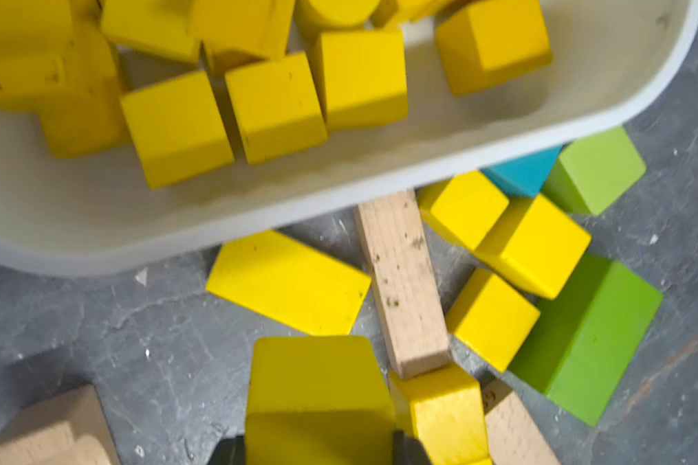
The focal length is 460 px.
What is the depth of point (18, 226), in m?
0.12
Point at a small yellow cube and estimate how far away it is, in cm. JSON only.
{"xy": [536, 246], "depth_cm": 18.1}
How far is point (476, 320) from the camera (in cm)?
19.5
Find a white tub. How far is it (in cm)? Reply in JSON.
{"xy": [45, 214], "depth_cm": 13.8}
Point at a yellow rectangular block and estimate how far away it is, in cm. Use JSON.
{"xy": [283, 280], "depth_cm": 18.0}
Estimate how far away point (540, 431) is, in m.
0.22
